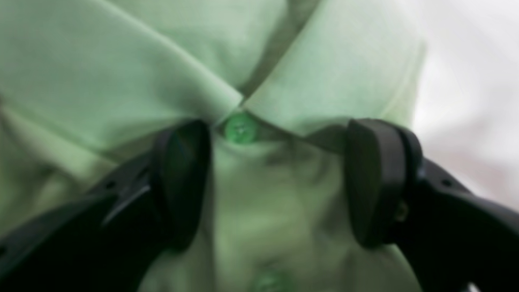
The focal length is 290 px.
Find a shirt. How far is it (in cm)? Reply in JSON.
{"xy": [257, 43], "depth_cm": 11.1}
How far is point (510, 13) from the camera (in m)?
0.150
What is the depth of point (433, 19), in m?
0.150
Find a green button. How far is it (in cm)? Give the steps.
Position in the image: (241, 125)
Edges: (225, 124), (257, 132)
Apparent size = √((257 - 225)² + (132 - 124)²) = 33 px
Physical size ≈ 1.2 cm
Depth = focal length × physical size / apparent size = 290 × 1.2 / 33 = 10.5 cm
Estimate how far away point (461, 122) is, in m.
0.142
